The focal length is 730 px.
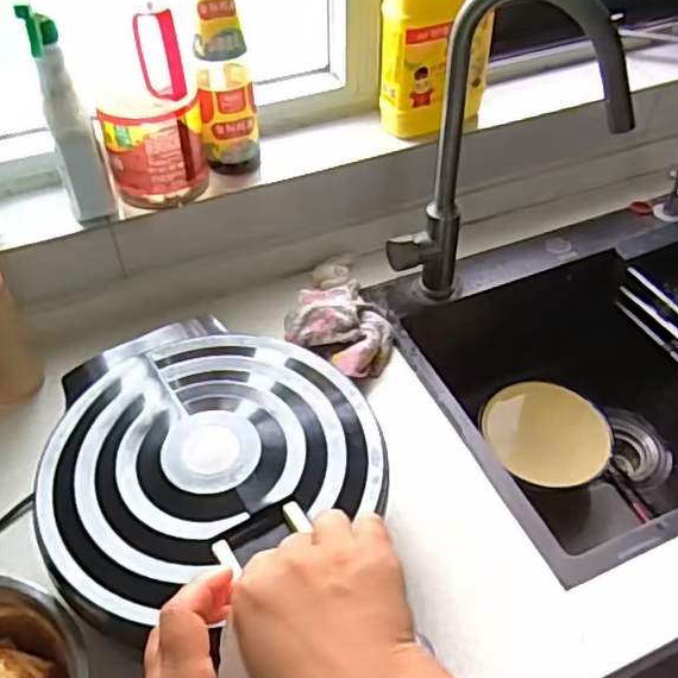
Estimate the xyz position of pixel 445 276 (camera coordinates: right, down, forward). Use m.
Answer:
(0.139, -0.082, 0.954)

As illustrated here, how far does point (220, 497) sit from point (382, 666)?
324mm

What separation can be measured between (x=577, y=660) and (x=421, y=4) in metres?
0.72

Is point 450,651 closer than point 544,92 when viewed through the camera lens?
Yes

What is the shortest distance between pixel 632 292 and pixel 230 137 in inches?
23.56

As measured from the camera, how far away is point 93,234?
86.2cm

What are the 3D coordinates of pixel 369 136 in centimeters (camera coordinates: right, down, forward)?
(4.1, -27.8, 99.4)

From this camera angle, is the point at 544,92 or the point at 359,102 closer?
the point at 359,102

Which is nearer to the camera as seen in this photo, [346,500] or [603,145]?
[346,500]

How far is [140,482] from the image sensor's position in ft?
2.03

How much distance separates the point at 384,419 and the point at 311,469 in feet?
0.66

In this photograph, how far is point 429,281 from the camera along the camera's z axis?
3.162ft

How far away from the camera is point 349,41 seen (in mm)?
967

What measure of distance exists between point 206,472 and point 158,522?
0.177 ft

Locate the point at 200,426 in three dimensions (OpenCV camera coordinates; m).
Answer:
(-0.123, 0.077, 0.649)

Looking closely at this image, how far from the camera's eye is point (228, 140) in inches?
34.64

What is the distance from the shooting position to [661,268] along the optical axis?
1138 millimetres

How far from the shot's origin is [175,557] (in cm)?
57.2

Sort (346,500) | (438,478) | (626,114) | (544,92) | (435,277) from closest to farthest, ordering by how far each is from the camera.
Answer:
(346,500) → (626,114) → (438,478) → (435,277) → (544,92)

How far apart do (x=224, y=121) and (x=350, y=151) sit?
192mm

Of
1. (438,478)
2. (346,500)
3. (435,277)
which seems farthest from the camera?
(435,277)

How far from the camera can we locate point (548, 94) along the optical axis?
1127 millimetres

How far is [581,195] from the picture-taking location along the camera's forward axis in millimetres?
1176
